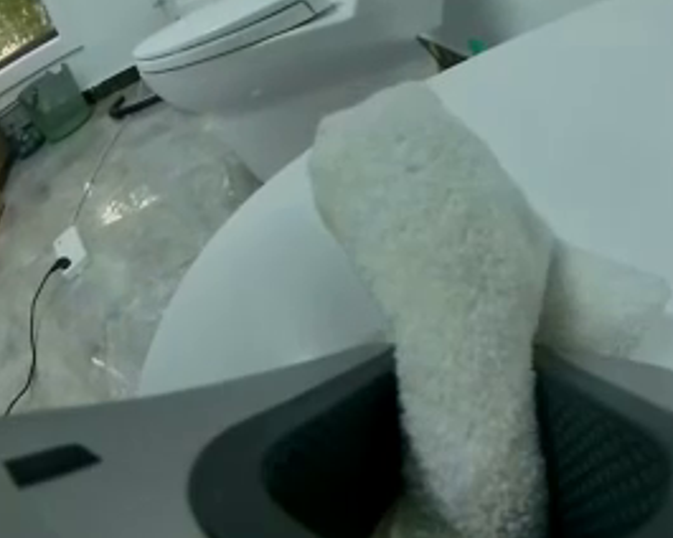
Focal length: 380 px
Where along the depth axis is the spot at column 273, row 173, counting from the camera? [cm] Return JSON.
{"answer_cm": 104.1}
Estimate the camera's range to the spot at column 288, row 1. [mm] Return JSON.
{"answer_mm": 666}
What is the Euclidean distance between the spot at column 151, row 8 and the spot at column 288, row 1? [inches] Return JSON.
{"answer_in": 74.9}
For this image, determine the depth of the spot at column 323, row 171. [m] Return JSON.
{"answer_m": 0.123}
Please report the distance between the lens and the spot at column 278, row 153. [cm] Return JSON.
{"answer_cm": 98.3}
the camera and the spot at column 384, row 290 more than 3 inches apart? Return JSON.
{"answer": true}
